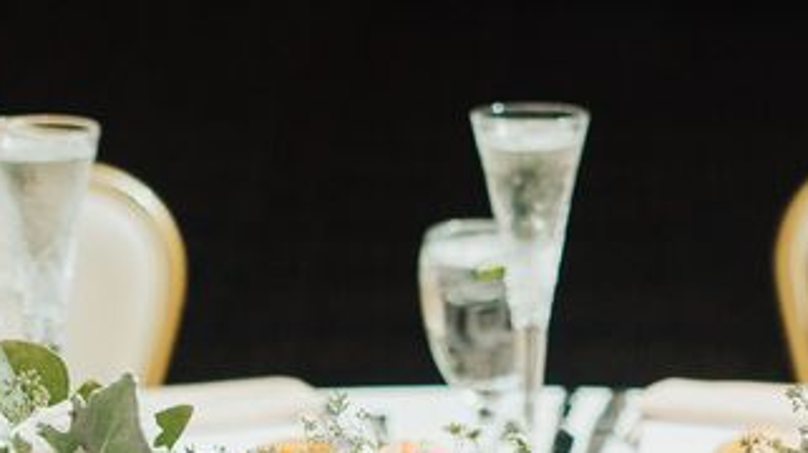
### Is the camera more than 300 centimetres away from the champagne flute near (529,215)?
no

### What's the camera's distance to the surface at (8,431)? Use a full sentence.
From the lens, the surface at (8,431) is about 169 centimetres away.

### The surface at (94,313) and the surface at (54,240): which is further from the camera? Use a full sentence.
Comparing how far the surface at (94,313) and the surface at (54,240) are from the camera, the farther is the surface at (94,313).

